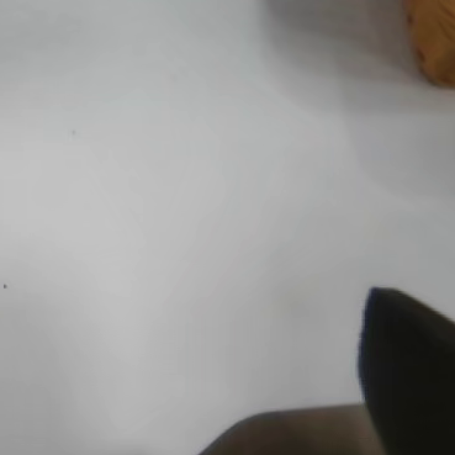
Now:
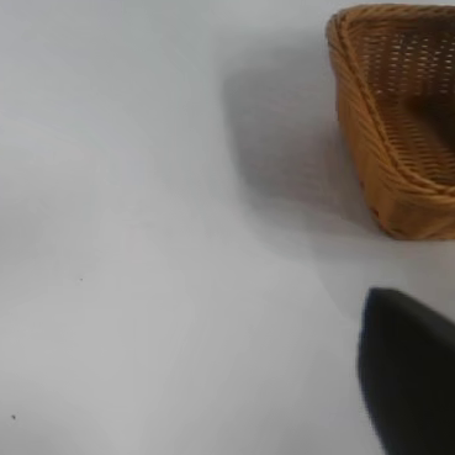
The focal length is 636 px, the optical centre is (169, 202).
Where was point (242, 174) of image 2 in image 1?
[266, 0]
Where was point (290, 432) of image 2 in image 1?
[301, 303]
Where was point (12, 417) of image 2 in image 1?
[4, 286]
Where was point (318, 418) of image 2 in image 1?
[332, 290]
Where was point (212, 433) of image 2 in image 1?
[218, 303]
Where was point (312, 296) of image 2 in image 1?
[337, 153]
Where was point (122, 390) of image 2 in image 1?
[123, 256]
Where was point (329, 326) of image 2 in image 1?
[353, 188]
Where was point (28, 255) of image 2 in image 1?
[16, 98]
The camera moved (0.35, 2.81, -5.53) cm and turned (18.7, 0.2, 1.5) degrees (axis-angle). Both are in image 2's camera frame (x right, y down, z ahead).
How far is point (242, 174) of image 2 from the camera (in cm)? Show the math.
In image 1: (266, 0)
Lens distortion: small
With the camera's turn undone = (266, 0) rotated by (-18.7, -0.2, -1.5) degrees = (257, 212)
Shift in y = 212 - 174 = 38 px
Pixels from centre = 212 - 202 = 10 px
Depth = (focal length * move down - pixels from centre * move ahead) / shift = (636 * 2.81 - 10 * (-5.53)) / 38 = (1787.16 - (-55.3)) / 38 = 1842.46 / 38 = 48.5 cm
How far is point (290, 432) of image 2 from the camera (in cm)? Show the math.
In image 1: (301, 303)
Lens distortion: small
With the camera's turn undone = (301, 303) rotated by (-18.7, -0.2, -1.5) degrees = (319, 532)
Shift in y = 532 - 432 = 100 px
Pixels from centre = 532 - 202 = 330 px
Depth = (focal length * move down - pixels from centre * move ahead) / shift = (636 * 2.81 - 330 * (-5.53)) / 100 = (1787.16 - (-1824.9)) / 100 = 3612.06 / 100 = 36.1 cm
